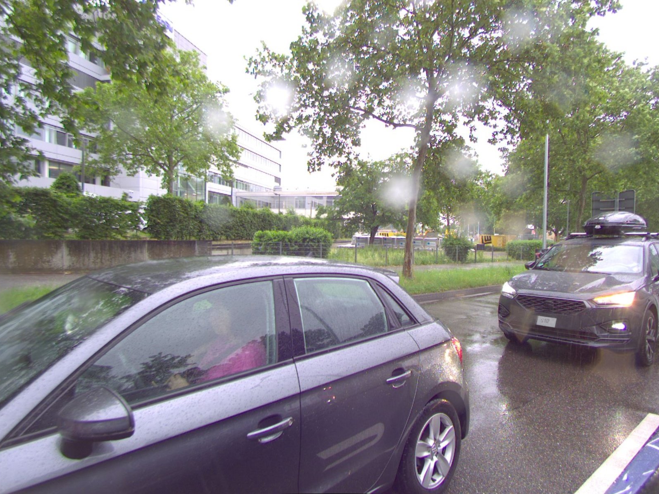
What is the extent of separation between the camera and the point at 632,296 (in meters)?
5.00

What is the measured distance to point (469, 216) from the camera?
5609 centimetres

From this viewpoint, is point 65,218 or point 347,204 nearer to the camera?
point 65,218

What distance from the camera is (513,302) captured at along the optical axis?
5.77 metres

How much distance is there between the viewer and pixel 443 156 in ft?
57.8

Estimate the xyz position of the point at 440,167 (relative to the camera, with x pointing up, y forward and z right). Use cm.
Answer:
(290, 1544, 419)

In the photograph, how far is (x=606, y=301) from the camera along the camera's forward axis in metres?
5.04

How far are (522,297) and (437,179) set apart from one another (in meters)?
10.6

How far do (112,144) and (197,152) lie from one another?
22.5ft

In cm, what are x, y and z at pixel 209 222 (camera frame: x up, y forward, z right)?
(119, 2082, -610)

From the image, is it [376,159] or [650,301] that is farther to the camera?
[376,159]

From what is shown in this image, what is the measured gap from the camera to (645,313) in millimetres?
4990

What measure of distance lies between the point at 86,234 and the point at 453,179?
15.0m

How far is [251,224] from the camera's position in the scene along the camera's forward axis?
2588 centimetres

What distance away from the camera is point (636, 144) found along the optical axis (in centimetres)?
2049

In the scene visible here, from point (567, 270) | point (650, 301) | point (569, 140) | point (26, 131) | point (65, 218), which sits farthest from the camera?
point (569, 140)

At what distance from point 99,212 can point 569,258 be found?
52.5 feet

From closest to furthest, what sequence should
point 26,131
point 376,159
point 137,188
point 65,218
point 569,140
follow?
1. point 26,131
2. point 65,218
3. point 569,140
4. point 376,159
5. point 137,188

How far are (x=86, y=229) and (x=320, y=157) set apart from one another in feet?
30.8

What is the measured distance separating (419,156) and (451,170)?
3.59 metres

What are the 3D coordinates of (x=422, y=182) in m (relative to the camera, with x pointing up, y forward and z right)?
(2.67, 17.54, 4.00)

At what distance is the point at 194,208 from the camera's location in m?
19.4

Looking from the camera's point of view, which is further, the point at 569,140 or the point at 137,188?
the point at 137,188
